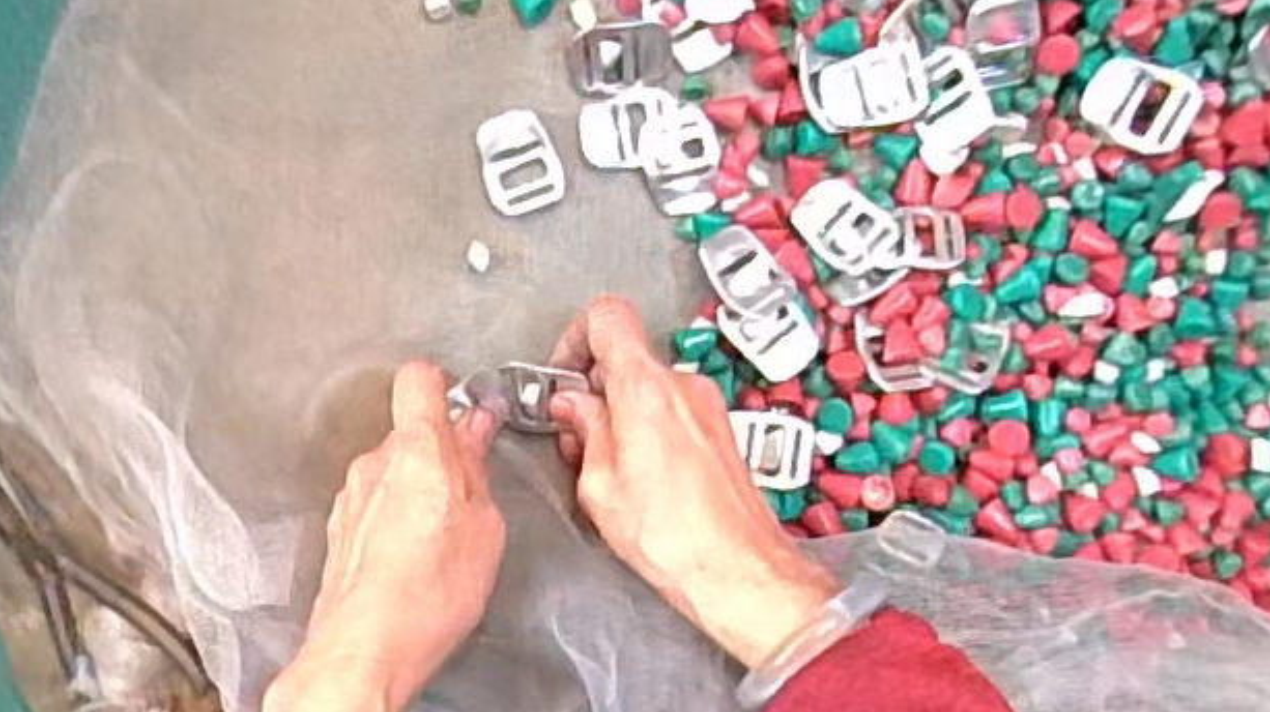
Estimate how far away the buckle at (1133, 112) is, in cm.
44.0
